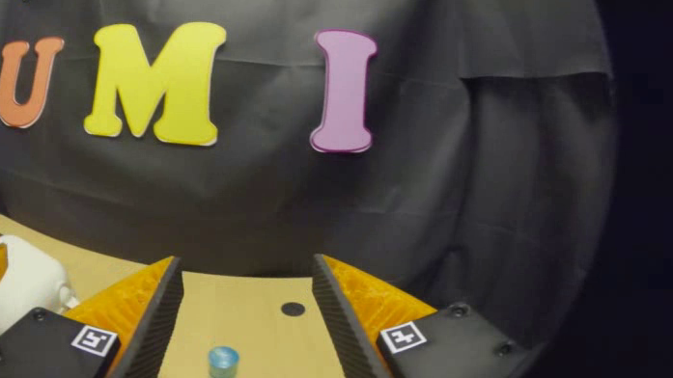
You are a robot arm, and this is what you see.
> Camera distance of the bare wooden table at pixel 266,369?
48 cm.
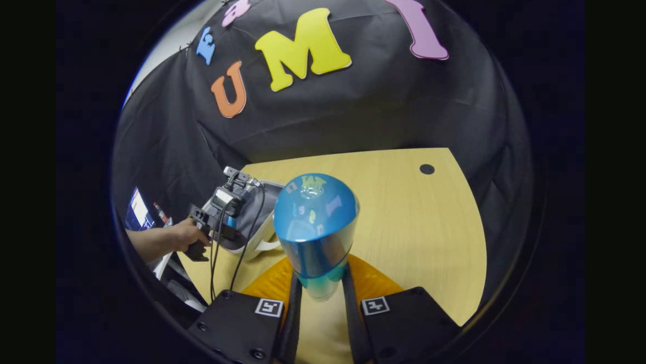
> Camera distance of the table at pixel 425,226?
39 cm.
